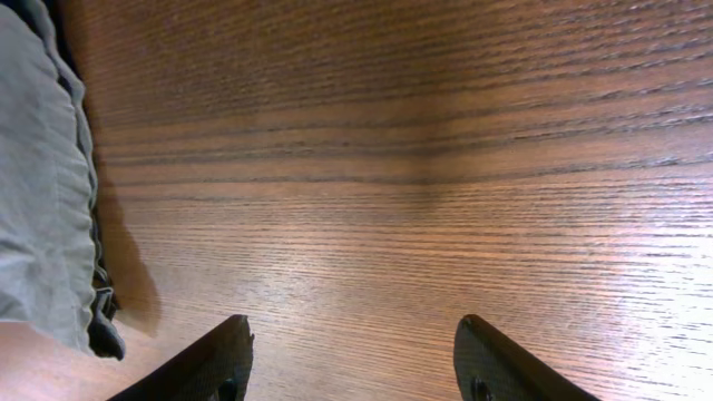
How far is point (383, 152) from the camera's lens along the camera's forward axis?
12.6 cm

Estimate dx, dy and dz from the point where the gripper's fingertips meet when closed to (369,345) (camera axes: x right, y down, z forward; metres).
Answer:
(0.007, 0.032, 0.069)

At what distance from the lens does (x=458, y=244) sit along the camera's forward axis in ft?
0.42

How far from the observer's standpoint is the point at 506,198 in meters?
0.11

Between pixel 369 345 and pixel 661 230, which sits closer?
pixel 661 230

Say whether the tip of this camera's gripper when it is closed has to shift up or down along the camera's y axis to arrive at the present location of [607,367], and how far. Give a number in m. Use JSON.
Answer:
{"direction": "down", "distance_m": 0.022}

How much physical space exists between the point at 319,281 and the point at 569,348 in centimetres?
9.9

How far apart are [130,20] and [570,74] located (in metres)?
0.17

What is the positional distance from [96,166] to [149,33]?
0.304ft

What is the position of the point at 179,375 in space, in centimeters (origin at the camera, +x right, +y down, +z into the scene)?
(-3.0, 3.0, 6.1)

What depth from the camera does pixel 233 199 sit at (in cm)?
16.5

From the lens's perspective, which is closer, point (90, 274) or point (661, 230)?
point (661, 230)

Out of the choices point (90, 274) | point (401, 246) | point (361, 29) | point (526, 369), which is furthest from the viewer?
point (90, 274)

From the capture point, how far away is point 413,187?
0.13 m

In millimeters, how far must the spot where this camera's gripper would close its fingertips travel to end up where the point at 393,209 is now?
51

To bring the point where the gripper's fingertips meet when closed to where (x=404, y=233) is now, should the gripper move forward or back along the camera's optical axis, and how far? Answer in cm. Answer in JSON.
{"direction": "forward", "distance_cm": 3.9}

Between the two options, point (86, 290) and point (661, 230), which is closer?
point (661, 230)

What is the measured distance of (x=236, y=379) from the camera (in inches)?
3.33

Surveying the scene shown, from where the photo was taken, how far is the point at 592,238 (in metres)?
0.11

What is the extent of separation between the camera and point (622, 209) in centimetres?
10.2

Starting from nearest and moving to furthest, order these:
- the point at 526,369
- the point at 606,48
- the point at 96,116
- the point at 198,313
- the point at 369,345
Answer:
1. the point at 526,369
2. the point at 606,48
3. the point at 369,345
4. the point at 96,116
5. the point at 198,313

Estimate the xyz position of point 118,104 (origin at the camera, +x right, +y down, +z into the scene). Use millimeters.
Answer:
(-114, -46, 173)

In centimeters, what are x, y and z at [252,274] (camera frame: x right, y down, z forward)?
(-5.0, 3.7, 17.9)

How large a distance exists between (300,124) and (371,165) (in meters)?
0.03

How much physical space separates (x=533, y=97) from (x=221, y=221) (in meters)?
0.14

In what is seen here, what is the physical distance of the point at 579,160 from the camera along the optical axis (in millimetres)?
102

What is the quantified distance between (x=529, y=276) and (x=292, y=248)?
0.10m
